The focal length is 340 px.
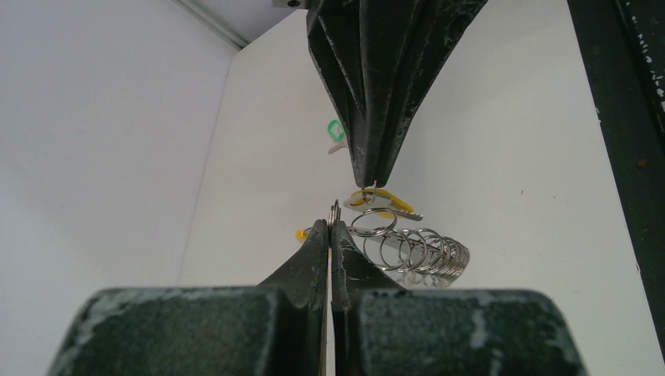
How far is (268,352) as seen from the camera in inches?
1.26

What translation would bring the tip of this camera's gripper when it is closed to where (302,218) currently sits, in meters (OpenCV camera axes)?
(-0.047, 0.025, 0.351)

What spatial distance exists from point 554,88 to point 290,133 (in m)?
0.396

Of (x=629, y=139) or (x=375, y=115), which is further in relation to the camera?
(x=629, y=139)

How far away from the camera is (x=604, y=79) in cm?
30.9

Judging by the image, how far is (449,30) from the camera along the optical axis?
12.1cm

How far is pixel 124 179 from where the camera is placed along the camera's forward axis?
628mm

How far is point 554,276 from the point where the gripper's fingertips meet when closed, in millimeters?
232

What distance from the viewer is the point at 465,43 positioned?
0.418 metres

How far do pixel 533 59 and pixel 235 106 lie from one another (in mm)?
604

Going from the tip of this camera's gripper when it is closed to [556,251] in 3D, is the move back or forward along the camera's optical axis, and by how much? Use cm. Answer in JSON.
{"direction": "forward", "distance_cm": 13.4}

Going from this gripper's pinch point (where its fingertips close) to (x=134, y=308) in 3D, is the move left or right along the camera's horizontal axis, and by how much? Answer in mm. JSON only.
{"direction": "left", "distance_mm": 17}

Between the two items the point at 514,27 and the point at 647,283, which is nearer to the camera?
the point at 647,283

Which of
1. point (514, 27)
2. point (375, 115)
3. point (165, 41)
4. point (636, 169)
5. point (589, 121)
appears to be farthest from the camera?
point (165, 41)

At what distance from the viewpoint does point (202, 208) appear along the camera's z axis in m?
0.706

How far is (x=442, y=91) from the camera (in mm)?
415

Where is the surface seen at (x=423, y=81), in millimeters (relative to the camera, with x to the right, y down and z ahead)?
(35, -43, 134)

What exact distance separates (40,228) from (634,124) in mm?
760

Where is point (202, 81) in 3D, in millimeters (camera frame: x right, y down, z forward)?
(-316, -261, 801)

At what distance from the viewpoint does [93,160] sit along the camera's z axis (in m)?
0.594

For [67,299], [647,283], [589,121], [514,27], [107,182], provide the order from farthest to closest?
[107,182] > [67,299] > [514,27] > [589,121] > [647,283]

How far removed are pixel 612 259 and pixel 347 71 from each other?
260mm

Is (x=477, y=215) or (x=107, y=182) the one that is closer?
(x=477, y=215)

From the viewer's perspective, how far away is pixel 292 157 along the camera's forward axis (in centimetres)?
56.7

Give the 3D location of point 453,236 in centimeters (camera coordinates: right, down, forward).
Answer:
(12.1, 4.7, 34.5)

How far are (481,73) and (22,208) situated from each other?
26.63 inches

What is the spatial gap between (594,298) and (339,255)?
0.853 ft
